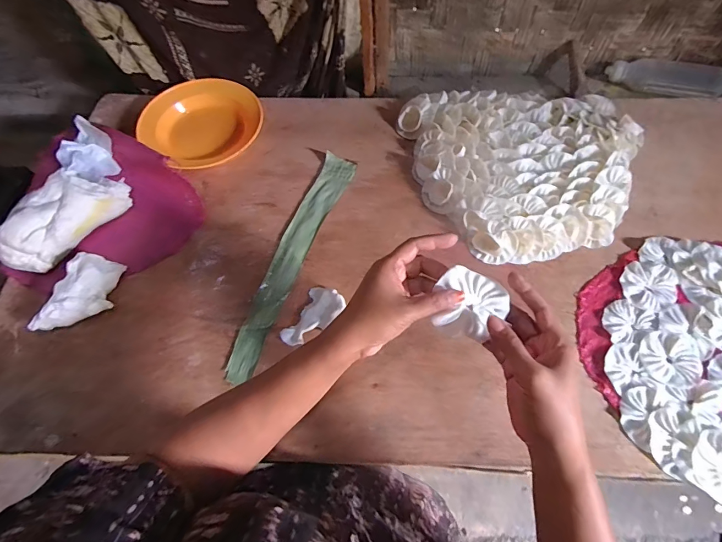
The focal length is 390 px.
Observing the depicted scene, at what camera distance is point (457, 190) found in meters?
0.624

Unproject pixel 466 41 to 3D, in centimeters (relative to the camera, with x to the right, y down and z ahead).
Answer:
(23.3, -50.7, 83.8)

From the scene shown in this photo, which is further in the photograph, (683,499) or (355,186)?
(683,499)

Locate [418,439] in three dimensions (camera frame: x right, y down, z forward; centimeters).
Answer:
(7.5, 21.6, 50.6)

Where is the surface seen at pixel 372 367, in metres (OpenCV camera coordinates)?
(0.017, 0.135, 0.553)

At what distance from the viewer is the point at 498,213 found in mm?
596

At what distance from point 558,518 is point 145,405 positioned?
1.645 ft

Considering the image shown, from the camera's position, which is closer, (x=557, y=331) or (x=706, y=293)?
(x=557, y=331)

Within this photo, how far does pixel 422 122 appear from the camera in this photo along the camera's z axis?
2.308 ft

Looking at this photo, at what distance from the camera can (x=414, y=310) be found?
1.168ft

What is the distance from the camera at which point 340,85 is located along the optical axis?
76.3cm

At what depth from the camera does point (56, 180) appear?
60.4cm

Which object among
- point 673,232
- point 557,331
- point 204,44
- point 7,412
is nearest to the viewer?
point 557,331

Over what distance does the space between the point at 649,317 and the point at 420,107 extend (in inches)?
19.74

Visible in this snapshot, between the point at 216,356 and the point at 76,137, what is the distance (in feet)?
1.606

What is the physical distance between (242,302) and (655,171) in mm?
726

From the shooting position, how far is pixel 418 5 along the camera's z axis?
2.559 ft

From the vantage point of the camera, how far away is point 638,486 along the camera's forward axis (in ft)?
4.084

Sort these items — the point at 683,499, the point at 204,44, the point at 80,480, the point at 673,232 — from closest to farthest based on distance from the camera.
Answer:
the point at 80,480, the point at 673,232, the point at 204,44, the point at 683,499

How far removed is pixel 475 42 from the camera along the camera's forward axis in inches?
32.88

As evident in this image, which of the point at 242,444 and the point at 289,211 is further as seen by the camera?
the point at 289,211

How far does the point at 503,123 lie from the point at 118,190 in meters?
0.669

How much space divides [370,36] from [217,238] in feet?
1.602
